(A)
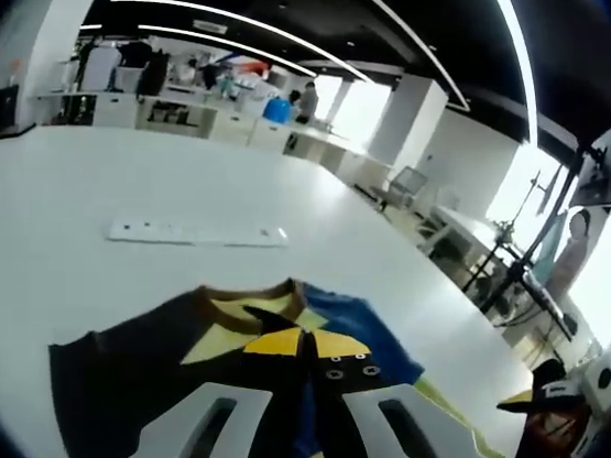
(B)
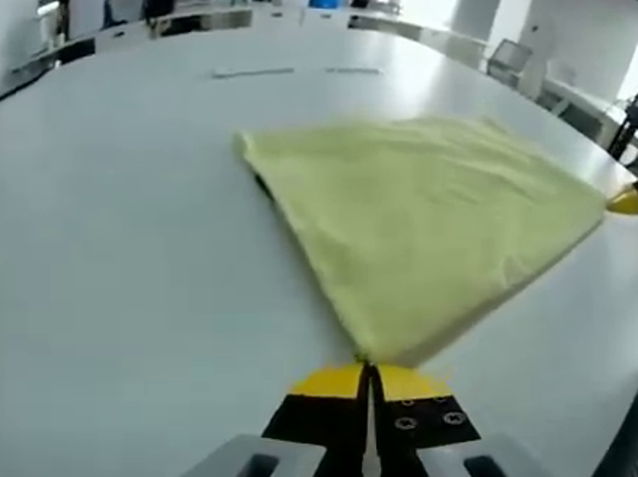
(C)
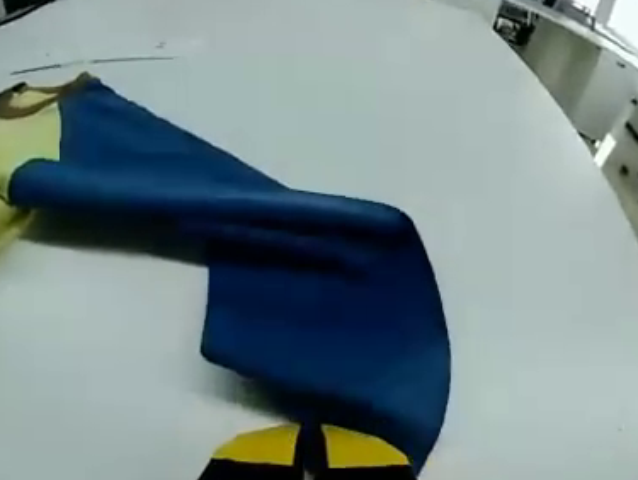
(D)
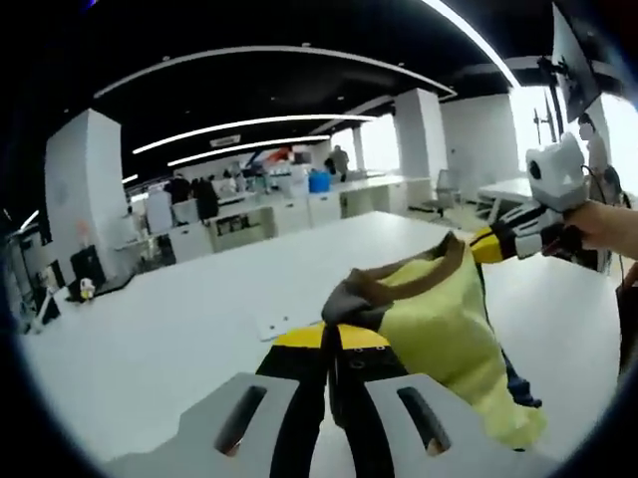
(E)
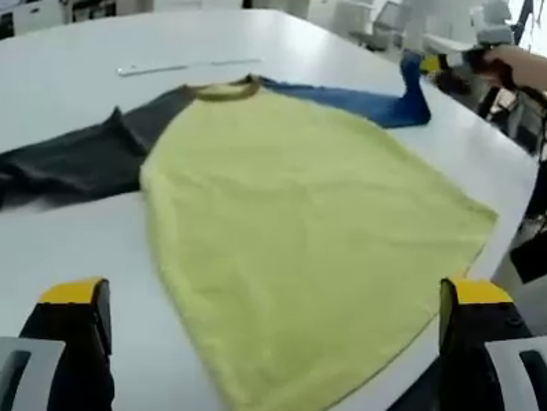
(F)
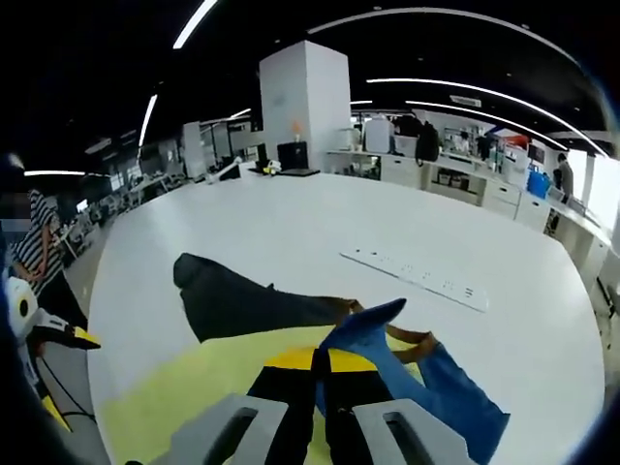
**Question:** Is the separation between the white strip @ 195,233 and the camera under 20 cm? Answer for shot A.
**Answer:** No

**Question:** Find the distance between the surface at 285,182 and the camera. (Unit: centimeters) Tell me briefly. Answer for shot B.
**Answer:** It's 21.0 cm away.

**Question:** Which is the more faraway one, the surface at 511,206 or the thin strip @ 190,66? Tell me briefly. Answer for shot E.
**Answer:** The thin strip @ 190,66.

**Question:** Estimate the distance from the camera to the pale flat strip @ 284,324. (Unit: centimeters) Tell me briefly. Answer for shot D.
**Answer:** Its depth is about 37.0 cm.

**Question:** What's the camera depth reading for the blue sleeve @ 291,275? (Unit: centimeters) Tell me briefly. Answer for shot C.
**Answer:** That's 15.1 cm.

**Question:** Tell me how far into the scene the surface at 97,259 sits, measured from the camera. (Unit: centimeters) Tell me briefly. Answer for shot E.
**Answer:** About 20.9 cm from the camera.

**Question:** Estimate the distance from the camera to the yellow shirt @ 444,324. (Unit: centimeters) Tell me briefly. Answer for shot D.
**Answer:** The depth is 13.7 cm.

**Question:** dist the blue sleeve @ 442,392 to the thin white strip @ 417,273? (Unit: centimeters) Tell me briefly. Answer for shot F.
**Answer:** About 22.2 cm, straight-line.

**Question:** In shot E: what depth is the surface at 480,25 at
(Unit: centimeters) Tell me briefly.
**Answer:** I'd say 27.1 cm.

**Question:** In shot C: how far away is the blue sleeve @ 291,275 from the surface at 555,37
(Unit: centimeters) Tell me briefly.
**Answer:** Just about 328.0 cm.

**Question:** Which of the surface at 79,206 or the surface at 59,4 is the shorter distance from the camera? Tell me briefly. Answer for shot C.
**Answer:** It looks like the surface at 79,206 is nearer.

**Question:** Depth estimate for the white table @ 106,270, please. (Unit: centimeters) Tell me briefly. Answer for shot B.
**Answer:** 15.0 cm, roughly.

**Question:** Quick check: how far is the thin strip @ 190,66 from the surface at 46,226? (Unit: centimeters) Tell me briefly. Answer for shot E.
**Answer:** 40.5 cm or so.

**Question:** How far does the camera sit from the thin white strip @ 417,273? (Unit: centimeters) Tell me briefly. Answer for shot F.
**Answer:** I'd estimate 34.0 cm.

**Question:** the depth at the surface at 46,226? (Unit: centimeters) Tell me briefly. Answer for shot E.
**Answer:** I'd say 21.5 cm.

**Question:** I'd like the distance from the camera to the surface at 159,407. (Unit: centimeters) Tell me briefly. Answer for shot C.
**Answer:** Around 11.1 cm.

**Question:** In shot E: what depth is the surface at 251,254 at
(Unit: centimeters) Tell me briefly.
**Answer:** 24.1 cm.

